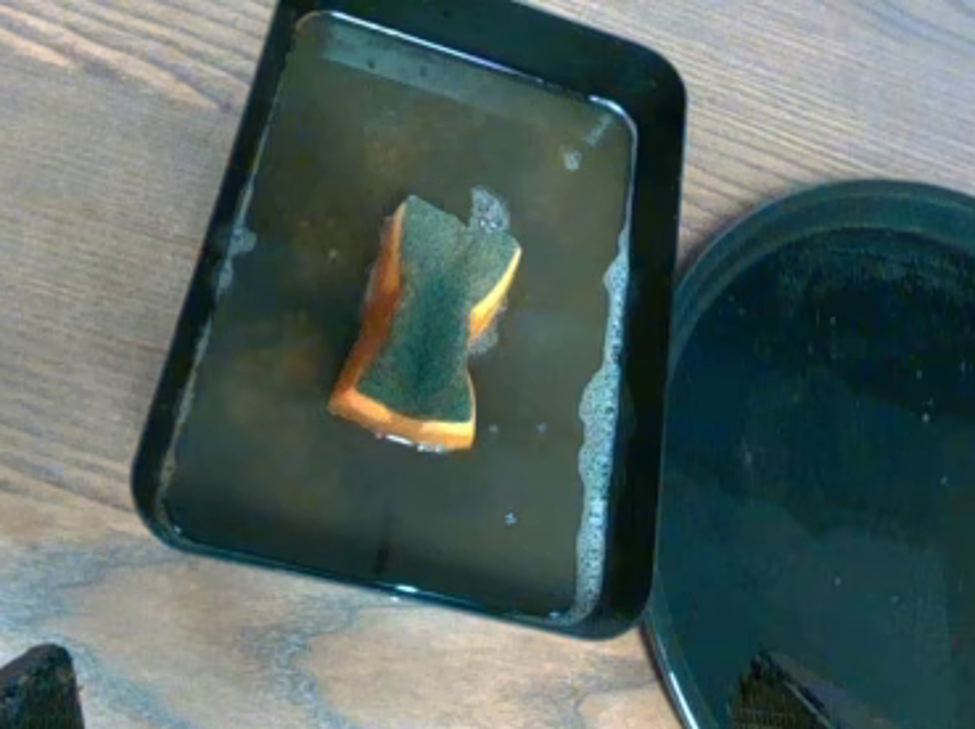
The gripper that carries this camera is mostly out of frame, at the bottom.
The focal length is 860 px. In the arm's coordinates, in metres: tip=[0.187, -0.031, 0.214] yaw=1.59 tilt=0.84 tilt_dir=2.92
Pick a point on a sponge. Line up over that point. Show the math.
Sponge: pixel (429, 326)
Going straight down, the gripper lands at: (236, 702)
Gap right in the image ≈ 0.060 m
Gap up in the image ≈ 0.137 m
Image right, in the arm's axes = (cos(yaw), sin(yaw)) = (cos(1.59), sin(1.59)) = (-0.019, 1.000)
Image up, in the arm's axes = (-sin(yaw), cos(yaw)) = (-1.000, -0.019)
Move = gap right * image right + gap up * image up = 0.060 * (-0.019, 1.000) + 0.137 * (-1.000, -0.019) = (-0.138, 0.057) m
Target = tip + move = (0.187, -0.031) + (-0.138, 0.057) = (0.049, 0.026) m
Length of the move = sqrt((-0.138)^2 + 0.057^2) = 0.149 m
Lined up to begin with (within 0.02 m)? 0.149 >= 0.02, so no
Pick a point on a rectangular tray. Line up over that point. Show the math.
Rectangular tray: pixel (186, 349)
Going straight down, the gripper lands at: (236, 702)
Gap right in the image ≈ -0.030 m
Gap up in the image ≈ 0.122 m
Image right, in the arm's axes = (cos(yaw), sin(yaw)) = (cos(1.59), sin(1.59)) = (-0.019, 1.000)
Image up, in the arm's axes = (-sin(yaw), cos(yaw)) = (-1.000, -0.019)
Move = gap right * image right + gap up * image up = -0.030 * (-0.019, 1.000) + 0.122 * (-1.000, -0.019) = (-0.121, -0.032) m
Target = tip + move = (0.187, -0.031) + (-0.121, -0.032) = (0.066, -0.063) m
Length of the move = sqrt((-0.121)^2 + (-0.032)^2) = 0.125 m
Lined up to begin with (within 0.02 m)? 0.125 >= 0.02, so no
